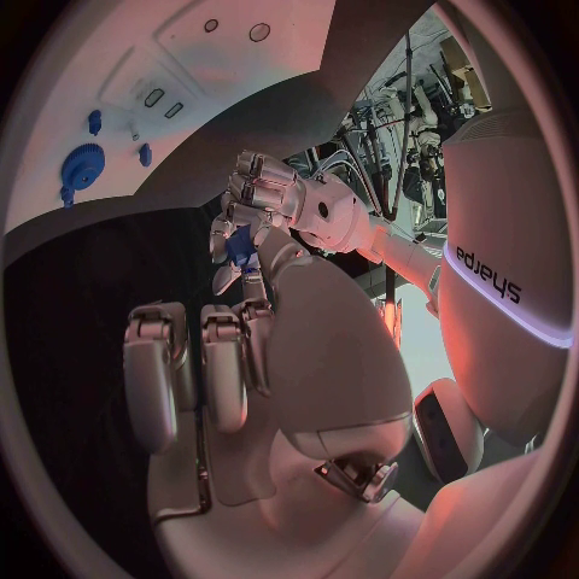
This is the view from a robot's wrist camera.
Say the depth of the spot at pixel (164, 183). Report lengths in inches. I'd estimate 11.4 inches.
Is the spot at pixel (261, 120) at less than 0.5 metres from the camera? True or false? true
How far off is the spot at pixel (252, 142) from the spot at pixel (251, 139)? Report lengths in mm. roughly 22 millimetres
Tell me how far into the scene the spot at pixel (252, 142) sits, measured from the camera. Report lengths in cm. The camera is 34.3 centimetres from the spot at pixel (252, 142).
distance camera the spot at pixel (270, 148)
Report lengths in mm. Close to 431 millimetres.
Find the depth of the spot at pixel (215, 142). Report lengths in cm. I'd estimate 26.3 centimetres.
